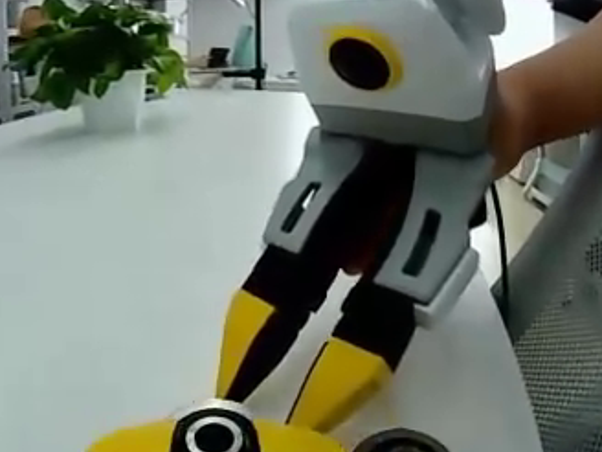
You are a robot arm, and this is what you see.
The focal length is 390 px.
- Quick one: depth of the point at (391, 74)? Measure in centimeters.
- Around 12.3 centimeters.
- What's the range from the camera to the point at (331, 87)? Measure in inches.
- Around 5.6 inches.
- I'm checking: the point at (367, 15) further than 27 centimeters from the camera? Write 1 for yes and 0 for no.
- 0
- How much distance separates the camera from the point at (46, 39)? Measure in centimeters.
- Around 55.3 centimeters.
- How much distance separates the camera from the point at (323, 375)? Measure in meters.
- Around 0.124 meters.
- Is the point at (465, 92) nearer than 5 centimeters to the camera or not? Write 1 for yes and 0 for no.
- 0
